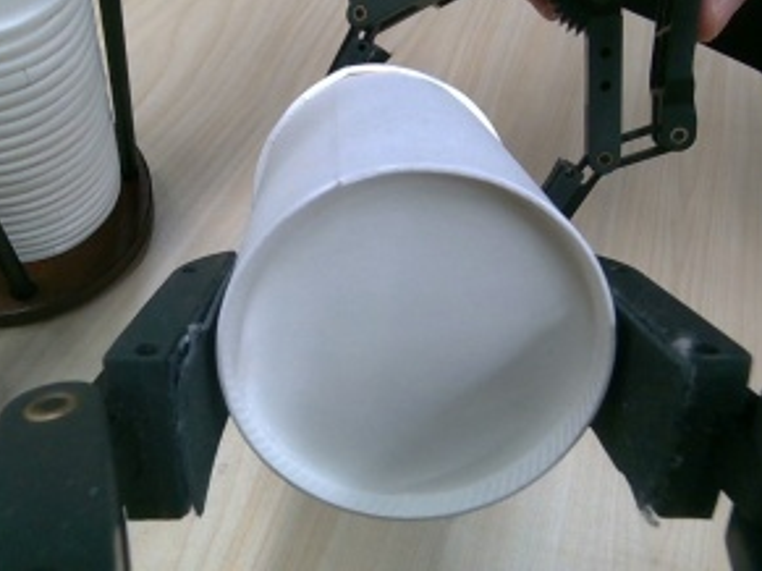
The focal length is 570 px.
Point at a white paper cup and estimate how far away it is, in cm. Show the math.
Location: (417, 320)
Endpoints: (242, 429), (540, 190)
Size in pixels = sqrt((540 - 242)**2 + (429 - 190)**2) = 382 px
Actual size ~ 5.1 cm
Depth = focal length * actual size / size in pixels = 570 * 5.1 / 382 = 7.6 cm
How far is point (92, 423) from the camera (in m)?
0.06
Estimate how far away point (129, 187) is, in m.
0.24
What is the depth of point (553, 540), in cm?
21.2
